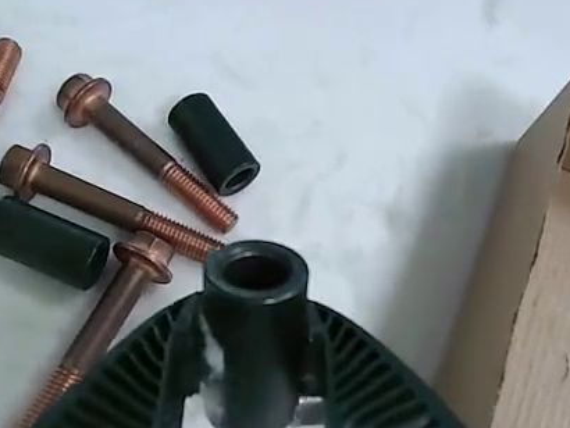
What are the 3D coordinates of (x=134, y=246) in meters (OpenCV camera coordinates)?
(-0.050, 0.011, 0.207)

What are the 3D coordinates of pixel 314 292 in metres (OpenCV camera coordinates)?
(0.011, 0.028, 0.222)

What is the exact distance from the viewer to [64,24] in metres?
0.282

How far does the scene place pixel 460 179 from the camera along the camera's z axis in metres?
0.265

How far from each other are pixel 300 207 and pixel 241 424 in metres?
0.125

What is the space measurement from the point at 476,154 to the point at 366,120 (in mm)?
50

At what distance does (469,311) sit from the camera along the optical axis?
21.9cm

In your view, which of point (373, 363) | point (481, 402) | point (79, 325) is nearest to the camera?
point (373, 363)

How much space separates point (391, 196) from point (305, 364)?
138 millimetres

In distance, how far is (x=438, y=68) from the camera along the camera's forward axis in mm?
305

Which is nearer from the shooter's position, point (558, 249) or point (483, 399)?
point (483, 399)

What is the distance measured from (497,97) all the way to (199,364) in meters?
0.226

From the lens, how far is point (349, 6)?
32.1 cm

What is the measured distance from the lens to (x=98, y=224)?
223mm

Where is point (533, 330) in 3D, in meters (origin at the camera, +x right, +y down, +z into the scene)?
(0.090, 0.042, 0.223)

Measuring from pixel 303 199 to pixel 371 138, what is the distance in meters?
0.047

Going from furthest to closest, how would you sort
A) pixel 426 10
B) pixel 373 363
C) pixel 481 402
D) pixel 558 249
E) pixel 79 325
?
pixel 426 10 > pixel 558 249 > pixel 79 325 > pixel 481 402 > pixel 373 363

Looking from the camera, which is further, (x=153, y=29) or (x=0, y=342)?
(x=153, y=29)

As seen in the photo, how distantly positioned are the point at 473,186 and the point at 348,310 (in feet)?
0.279

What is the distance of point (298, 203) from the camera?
244mm

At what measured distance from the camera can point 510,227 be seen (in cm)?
22.3

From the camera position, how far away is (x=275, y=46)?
296 millimetres
